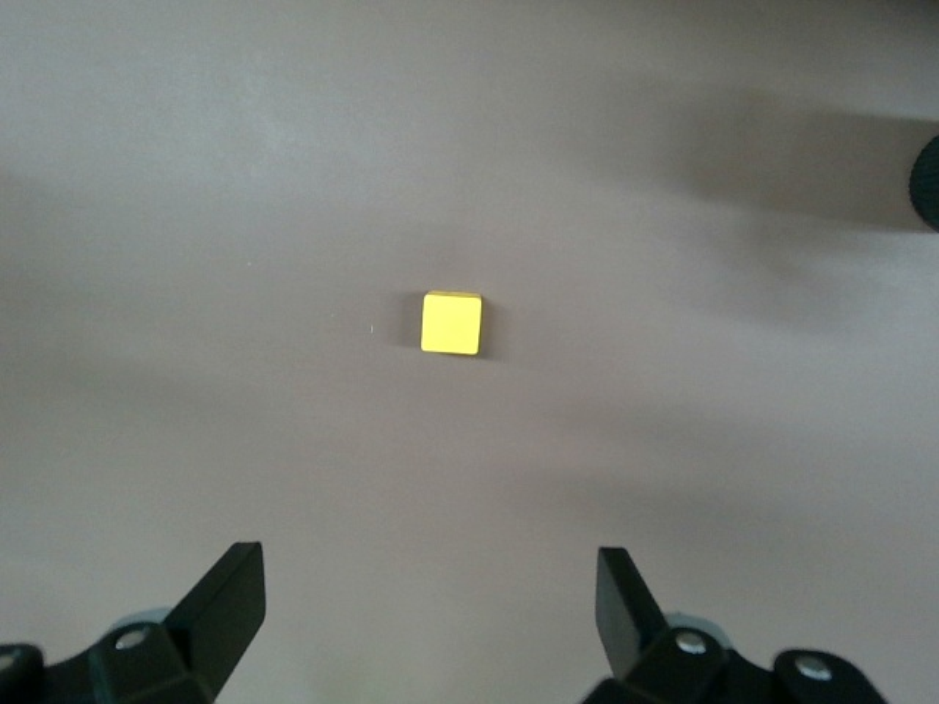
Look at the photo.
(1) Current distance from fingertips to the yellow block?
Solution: about 13.3 in
